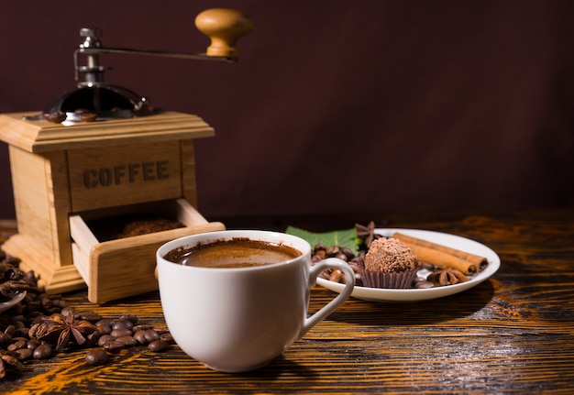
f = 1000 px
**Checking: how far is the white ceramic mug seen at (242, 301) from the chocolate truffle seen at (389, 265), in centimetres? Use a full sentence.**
In the real scene, the white ceramic mug seen at (242, 301) and the chocolate truffle seen at (389, 265) are separated by 15.0 centimetres, point to point.

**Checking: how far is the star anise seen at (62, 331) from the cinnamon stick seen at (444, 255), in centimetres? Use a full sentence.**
In the real scene, the star anise seen at (62, 331) and the cinnamon stick seen at (444, 255) are separated by 26.9 centimetres, point to point.

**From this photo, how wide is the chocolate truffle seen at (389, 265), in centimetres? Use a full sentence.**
The chocolate truffle seen at (389, 265) is approximately 3.8 centimetres in width.

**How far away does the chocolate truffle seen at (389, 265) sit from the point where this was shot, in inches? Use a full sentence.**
The chocolate truffle seen at (389, 265) lies at roughly 25.4 inches from the camera.

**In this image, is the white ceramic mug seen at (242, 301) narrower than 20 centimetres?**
yes

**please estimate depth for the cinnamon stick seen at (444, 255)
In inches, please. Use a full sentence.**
The camera is separated from the cinnamon stick seen at (444, 255) by 27.5 inches.

